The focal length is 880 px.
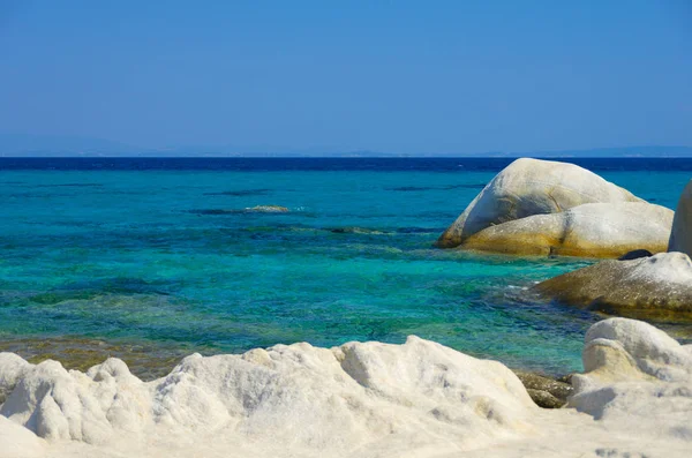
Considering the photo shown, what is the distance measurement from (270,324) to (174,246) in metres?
9.54

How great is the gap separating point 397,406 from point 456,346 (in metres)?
4.49

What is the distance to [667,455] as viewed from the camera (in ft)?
17.7

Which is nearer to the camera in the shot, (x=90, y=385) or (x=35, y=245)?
(x=90, y=385)

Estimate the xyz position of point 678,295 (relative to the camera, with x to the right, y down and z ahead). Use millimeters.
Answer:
(4377, 880, 11625)

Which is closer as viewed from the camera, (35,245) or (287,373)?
(287,373)

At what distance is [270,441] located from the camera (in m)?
5.74

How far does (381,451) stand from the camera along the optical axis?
18.1 feet

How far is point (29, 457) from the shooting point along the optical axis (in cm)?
517

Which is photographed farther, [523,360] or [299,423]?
[523,360]

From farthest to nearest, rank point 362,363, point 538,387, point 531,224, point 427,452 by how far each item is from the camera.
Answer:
1. point 531,224
2. point 538,387
3. point 362,363
4. point 427,452

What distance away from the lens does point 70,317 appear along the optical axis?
1225cm

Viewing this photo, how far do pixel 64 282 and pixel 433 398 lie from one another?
10666mm

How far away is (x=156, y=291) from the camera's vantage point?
47.8ft

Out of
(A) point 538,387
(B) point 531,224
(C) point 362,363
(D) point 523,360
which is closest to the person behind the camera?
(C) point 362,363

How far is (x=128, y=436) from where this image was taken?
565 cm

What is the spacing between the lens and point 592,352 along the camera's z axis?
24.1ft

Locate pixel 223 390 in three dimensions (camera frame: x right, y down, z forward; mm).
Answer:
(-877, 1153, 6312)

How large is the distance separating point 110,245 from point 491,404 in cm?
1654

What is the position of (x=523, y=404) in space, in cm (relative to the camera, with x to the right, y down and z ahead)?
(134, 133, 668)

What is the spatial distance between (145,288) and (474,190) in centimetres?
3589

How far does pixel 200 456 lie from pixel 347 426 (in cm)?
99

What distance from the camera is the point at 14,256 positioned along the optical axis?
18.9 m
